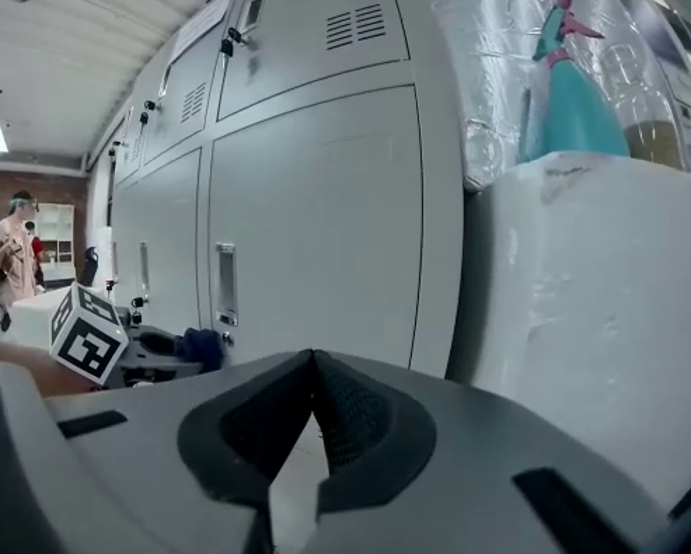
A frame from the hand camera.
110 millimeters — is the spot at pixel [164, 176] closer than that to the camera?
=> nope
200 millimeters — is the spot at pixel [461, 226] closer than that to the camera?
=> yep
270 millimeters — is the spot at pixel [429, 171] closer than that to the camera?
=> yep
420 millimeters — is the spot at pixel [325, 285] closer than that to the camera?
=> yep
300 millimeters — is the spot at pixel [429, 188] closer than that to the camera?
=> yep
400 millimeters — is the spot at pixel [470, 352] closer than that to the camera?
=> yep
